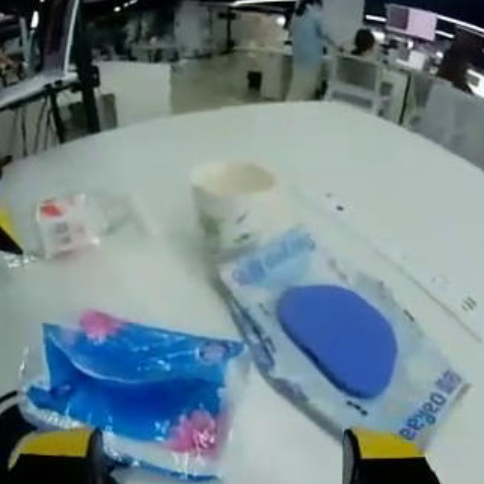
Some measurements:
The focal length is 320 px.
Operator: Would a gripper moving from the paper cup to the blue tissue pack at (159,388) need to go leftward in the frame?
Robot: yes
Operator: Swiping on a touchscreen showing this image from the white power strip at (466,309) straight over to the blue tissue pack, would the swipe go right or left?
Robot: left
Operator: In the picture, is moving to the white power strip from the centre a move away from or towards the right edge?
Robot: towards
Operator: If this image were a map with north pointing down, which of the paper cup or the white power strip would lie further north?
Robot: the white power strip
